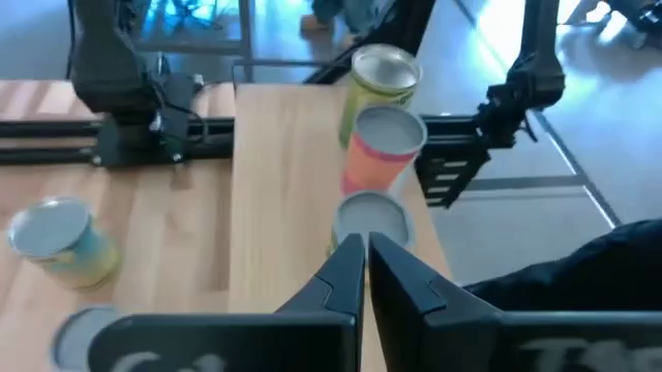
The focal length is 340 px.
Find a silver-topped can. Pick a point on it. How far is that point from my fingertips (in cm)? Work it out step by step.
Where the fingertips would meet: pixel (365, 248), depth ~ 11.0 cm
Silver-topped can: pixel (373, 215), depth ~ 26.4 cm
Ahead = object depth - fingertip depth = 26.4 - 11.0 = 15.4 cm
Right of the fingertips ~ 2.1 cm
Down from the fingertips ~ 0.1 cm
Total distance = sqrt(ahead**2 + right**2 + down**2) = sqrt(15.4**2 + 2.1**2 + 0.1**2) = 15.5 cm
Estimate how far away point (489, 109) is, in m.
0.59
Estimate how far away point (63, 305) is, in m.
0.38
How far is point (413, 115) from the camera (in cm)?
29.0
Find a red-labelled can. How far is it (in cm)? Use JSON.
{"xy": [388, 145], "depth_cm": 26.8}
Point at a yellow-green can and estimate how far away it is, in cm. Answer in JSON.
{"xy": [386, 76], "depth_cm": 29.9}
